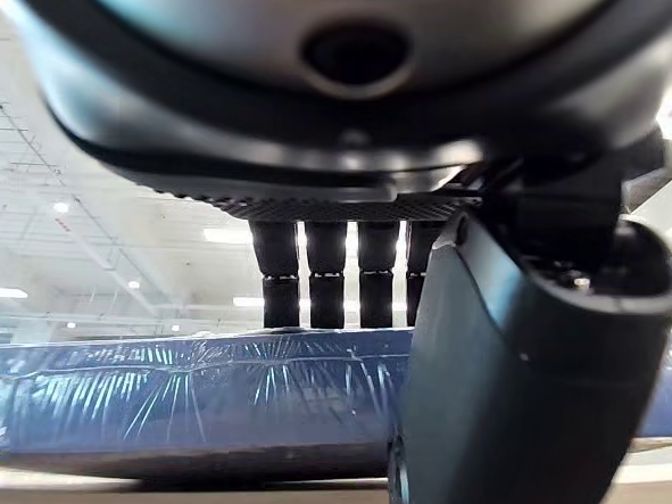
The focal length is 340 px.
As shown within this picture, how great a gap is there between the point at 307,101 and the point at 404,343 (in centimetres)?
8.6

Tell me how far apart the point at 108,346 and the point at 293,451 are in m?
0.077

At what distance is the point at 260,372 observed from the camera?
107mm

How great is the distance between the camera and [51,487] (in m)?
0.125

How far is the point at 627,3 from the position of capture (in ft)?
0.113

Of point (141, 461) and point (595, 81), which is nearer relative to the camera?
point (595, 81)

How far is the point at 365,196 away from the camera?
0.205 ft

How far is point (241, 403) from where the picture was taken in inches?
3.96

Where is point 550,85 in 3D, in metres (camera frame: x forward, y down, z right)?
(0.040, -0.019, 0.025)

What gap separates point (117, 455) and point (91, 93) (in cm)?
9.6

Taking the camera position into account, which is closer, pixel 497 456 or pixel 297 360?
pixel 497 456

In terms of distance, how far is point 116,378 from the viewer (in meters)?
0.111

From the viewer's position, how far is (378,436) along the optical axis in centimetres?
9.0

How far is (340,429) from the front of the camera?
9.2cm

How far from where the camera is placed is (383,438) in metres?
0.089

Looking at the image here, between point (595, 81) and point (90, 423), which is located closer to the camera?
point (595, 81)

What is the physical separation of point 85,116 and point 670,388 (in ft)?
0.567

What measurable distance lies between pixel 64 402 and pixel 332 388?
84mm

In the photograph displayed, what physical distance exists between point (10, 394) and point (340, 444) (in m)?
0.109

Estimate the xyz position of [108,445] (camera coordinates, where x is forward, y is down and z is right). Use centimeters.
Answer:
(9.6, 5.5, -6.5)

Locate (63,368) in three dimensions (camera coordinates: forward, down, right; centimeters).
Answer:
(11.5, 3.9, -9.1)
